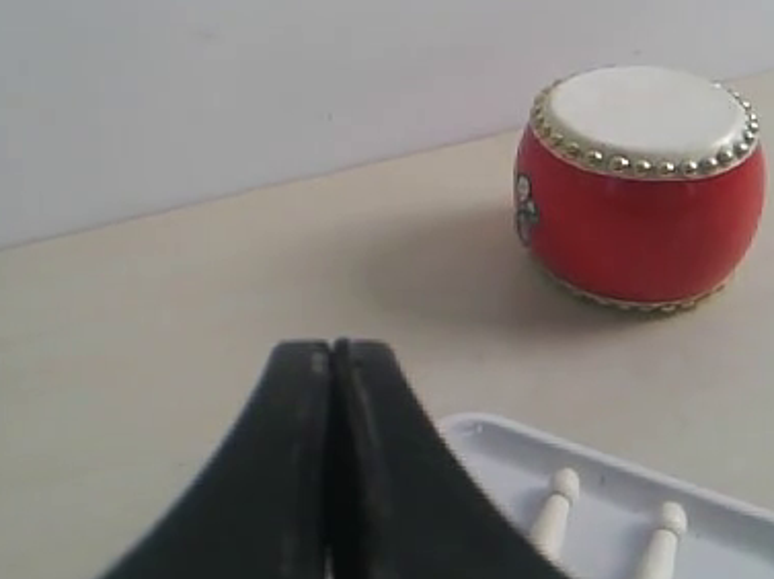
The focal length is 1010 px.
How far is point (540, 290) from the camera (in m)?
0.61
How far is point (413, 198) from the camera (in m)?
0.71
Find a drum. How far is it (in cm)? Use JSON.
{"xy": [637, 175], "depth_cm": 53.6}
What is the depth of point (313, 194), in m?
0.72
